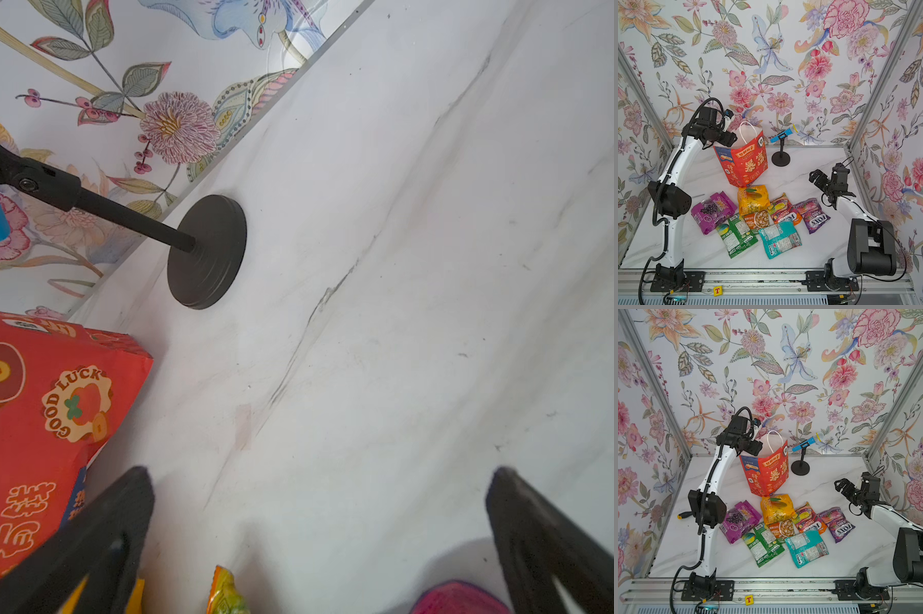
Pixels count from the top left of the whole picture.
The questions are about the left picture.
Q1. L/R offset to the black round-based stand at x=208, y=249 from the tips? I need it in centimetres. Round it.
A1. My estimate is 10 cm to the left.

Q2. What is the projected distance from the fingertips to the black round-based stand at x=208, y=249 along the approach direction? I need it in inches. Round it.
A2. About 10 in.

